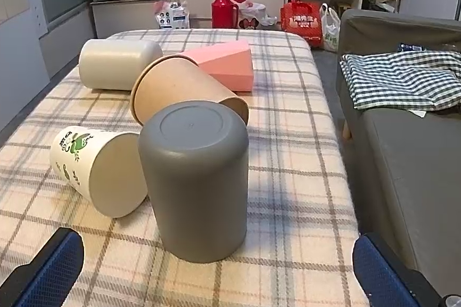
Ranking the grey cup seen at <194, 144> and the brown paper cup seen at <174, 78> by depth, the farther comes out as the brown paper cup.
A gripper closing on the grey cup seen at <194, 144> needs an opening of about 63 millimeters.
